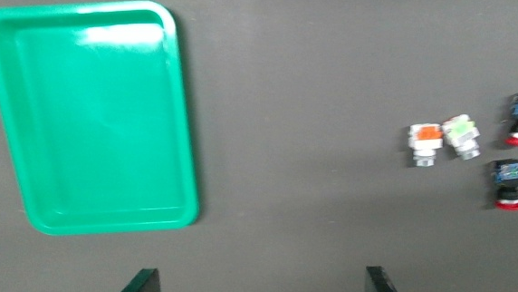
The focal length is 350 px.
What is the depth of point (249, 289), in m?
0.606
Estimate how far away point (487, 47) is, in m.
0.511
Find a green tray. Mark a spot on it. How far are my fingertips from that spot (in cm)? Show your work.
Where the fingertips would meet: at (264, 290), depth ≈ 16.4 cm
Green tray: at (89, 81), depth ≈ 51.8 cm
Ahead = object depth − fingertip depth = 51.8 − 16.4 = 35.4 cm
Right of the fingertips ≈ -28.3 cm
Down from the fingertips ≈ -17.6 cm
Distance = √(ahead² + right² + down²) = √(35.4² + (-28.3)² + (-17.6)²) = 48.6 cm
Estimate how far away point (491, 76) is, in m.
0.521
